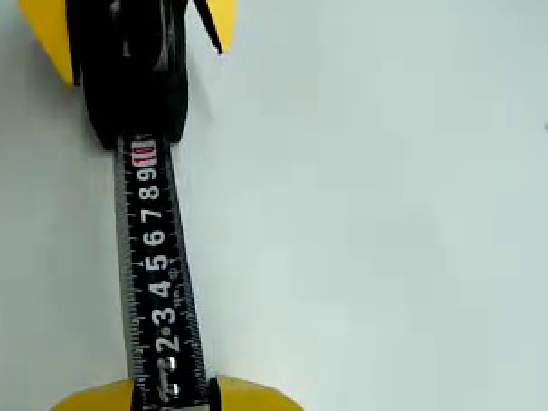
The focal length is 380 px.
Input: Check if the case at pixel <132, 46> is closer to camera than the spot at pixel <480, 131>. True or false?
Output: True.
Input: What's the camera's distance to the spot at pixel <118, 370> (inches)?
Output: 4.7 in.
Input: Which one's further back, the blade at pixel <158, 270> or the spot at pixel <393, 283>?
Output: The spot at pixel <393, 283>.
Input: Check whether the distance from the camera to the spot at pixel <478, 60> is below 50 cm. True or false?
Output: True.
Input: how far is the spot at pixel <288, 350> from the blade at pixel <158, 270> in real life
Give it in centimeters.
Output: 5.7 cm.
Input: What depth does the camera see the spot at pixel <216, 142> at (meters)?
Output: 0.178 m.
